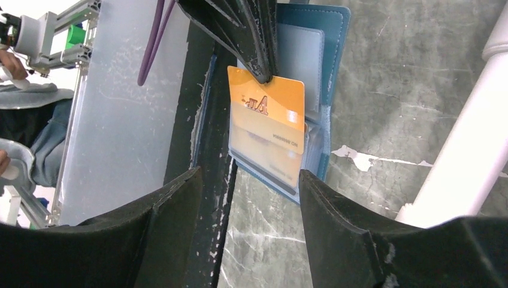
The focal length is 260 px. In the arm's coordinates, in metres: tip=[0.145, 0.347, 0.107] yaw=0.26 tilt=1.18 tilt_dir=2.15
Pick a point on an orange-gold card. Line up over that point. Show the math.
Orange-gold card: at (267, 104)
Where the gripper would land: (319, 182)
Error right in the picture ~ -0.012 m
Error up in the picture ~ 0.055 m
Picture right, in the arm's axes = (cos(yaw), sin(yaw)) = (cos(0.26), sin(0.26)) = (0.966, 0.257)
Picture up, in the arm's axes = (-sin(yaw), cos(yaw)) = (-0.257, 0.966)
Move = error right * picture right + error up * picture up = -0.012 * (0.966, 0.257) + 0.055 * (-0.257, 0.966) = (-0.026, 0.050) m
Goal = tip + move = (0.145, 0.347) + (-0.026, 0.050) = (0.119, 0.397) m
Length of the move = sqrt((-0.026)**2 + 0.050**2) = 0.056 m
Already lined up (within 0.02 m)? 0.056 >= 0.02, so no
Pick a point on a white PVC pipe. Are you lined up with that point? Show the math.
White PVC pipe: at (469, 163)
Where the gripper would land: (319, 182)
Error right in the picture ~ 0.101 m
Error up in the picture ~ 0.003 m
Picture right, in the arm's axes = (cos(yaw), sin(yaw)) = (cos(0.26), sin(0.26)) = (0.966, 0.257)
Picture up, in the arm's axes = (-sin(yaw), cos(yaw)) = (-0.257, 0.966)
Move = error right * picture right + error up * picture up = 0.101 * (0.966, 0.257) + 0.003 * (-0.257, 0.966) = (0.097, 0.029) m
Goal = tip + move = (0.145, 0.347) + (0.097, 0.029) = (0.242, 0.376) m
Length of the move = sqrt(0.097**2 + 0.029**2) = 0.101 m
Lined up (within 0.02 m)? 0.101 >= 0.02, so no
